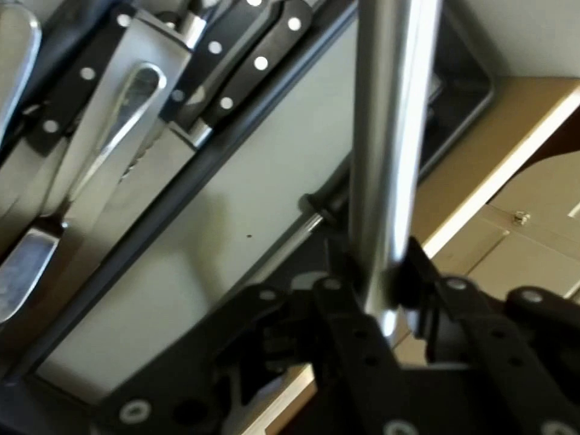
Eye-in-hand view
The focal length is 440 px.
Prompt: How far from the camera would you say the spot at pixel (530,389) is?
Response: That's 7.8 cm.

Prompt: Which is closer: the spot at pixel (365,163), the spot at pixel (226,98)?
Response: The spot at pixel (365,163), I think.

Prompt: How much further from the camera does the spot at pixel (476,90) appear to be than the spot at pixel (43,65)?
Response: Estimated 5.7 cm.

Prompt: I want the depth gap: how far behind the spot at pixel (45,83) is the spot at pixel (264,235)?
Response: Approximately 7.9 cm.

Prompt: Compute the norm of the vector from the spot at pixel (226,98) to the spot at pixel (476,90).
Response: 17.9 cm

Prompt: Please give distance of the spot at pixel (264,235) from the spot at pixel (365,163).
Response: Best guess: 21.9 cm.

